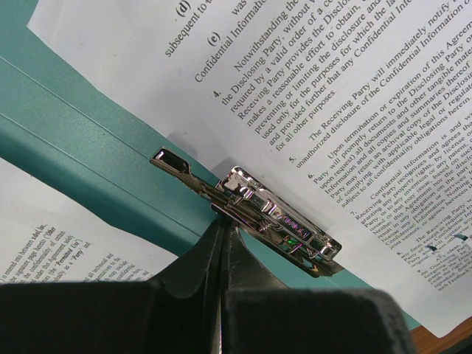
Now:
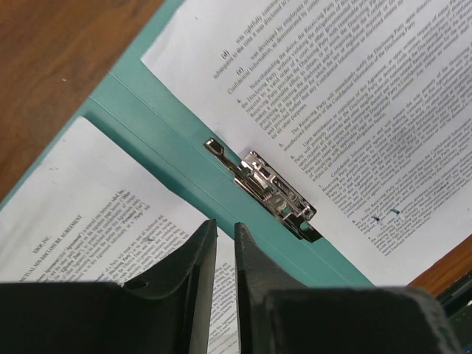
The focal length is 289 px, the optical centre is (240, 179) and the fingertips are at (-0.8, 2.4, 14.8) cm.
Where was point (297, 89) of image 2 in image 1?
[320, 66]
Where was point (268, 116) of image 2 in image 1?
[269, 116]
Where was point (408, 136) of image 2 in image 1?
out of view
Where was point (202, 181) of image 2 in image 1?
[169, 207]
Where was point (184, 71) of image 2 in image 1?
[108, 45]
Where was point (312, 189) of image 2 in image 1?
[339, 217]
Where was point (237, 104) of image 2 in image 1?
[215, 99]
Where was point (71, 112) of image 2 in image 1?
out of view
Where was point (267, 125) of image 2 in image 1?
[268, 129]
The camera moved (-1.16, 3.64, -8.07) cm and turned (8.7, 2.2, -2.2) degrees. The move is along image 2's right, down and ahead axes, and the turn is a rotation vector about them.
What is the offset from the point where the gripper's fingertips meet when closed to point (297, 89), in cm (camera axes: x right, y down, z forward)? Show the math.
In image 1: (320, 66)
Lens distortion: small
Without the rotation = (320, 66) rotated by (-8.7, -2.2, 2.2) degrees = (308, 118)
Parallax in y = 118 - 89 = 29 px
Pixels from centre = 118 - 179 = -61 px
Depth = (focal length × move down - pixels from centre × move ahead) / parallax = (289 × 3.64 - (-61) × (-8.07)) / 29 = (1051.96 - 492.27) / 29 = 559.69 / 29 = 19.3 cm
Right of the camera = (x - centre x) × depth / focal length = (297 - 240) × 19.3 / 289 = 3.8 cm
Down from the camera = (y - centre y) × depth / focal length = (89 - 179) × 19.3 / 289 = -6.0 cm
From the fingertips = (right, down, depth) - fingertips = (3.8, -6.0, 19.3) - (-0.8, 2.4, 14.8) = (4.6, -8.4, 4.5) cm
If I closed now, would that point be between the fingertips? no
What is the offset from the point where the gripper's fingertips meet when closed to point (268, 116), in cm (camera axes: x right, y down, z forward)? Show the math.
In image 1: (269, 116)
Lens distortion: small
Without the rotation = (269, 116) rotated by (-8.7, -2.2, 2.2) degrees = (259, 162)
Parallax in y = 162 - 116 = 46 px
Pixels from centre = 162 - 179 = -17 px
Depth = (focal length × move down - pixels from centre × move ahead) / parallax = (289 × 3.64 - (-17) × (-8.07)) / 46 = (1051.96 - 137.19) / 46 = 914.77 / 46 = 19.9 cm
Right of the camera = (x - centre x) × depth / focal length = (268 - 240) × 19.9 / 289 = 1.9 cm
Down from the camera = (y - centre y) × depth / focal length = (116 - 179) × 19.9 / 289 = -4.3 cm
From the fingertips = (right, down, depth) - fingertips = (1.9, -4.3, 19.9) - (-0.8, 2.4, 14.8) = (2.7, -6.7, 5.1) cm
If I closed now, would that point be between the fingertips? no
